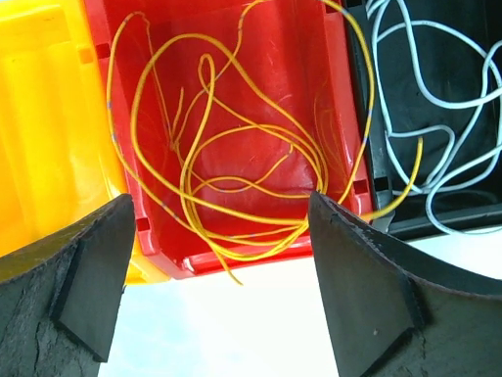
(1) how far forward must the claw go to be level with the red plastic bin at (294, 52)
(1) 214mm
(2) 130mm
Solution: 2
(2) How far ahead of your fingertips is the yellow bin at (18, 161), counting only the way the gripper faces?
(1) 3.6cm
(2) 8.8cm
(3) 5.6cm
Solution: 2
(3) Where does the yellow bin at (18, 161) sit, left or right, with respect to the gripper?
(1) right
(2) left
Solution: 2
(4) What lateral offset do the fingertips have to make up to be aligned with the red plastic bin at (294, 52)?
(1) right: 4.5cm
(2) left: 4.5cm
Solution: 1
